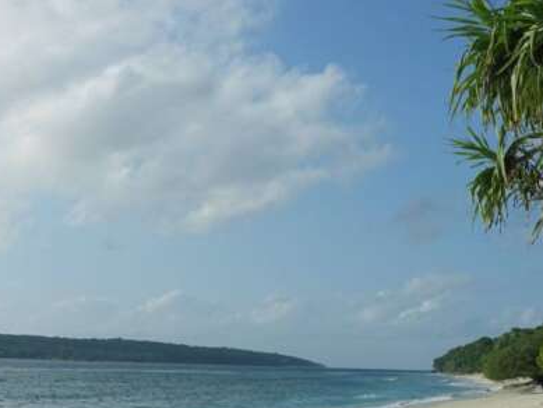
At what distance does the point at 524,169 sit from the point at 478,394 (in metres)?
42.8

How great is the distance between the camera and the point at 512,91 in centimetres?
583

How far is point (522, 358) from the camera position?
5385 centimetres

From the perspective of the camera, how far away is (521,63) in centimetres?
586

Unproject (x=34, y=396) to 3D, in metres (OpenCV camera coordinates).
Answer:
(-13.89, 11.23, 49.92)

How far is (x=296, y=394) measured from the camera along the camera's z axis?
60.1 meters

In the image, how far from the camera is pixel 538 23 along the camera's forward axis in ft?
19.5

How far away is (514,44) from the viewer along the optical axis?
20.5 feet

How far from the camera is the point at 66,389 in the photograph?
60672 millimetres

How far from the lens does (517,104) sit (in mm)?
5887

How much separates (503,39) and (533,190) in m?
2.47

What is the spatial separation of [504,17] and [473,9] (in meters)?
0.40

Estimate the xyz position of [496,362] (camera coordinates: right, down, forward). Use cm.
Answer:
(1568, 1104, 5858)

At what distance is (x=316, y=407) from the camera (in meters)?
42.8

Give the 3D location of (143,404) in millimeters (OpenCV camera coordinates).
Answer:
(-6571, 10262, 43561)

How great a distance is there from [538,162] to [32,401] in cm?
4008
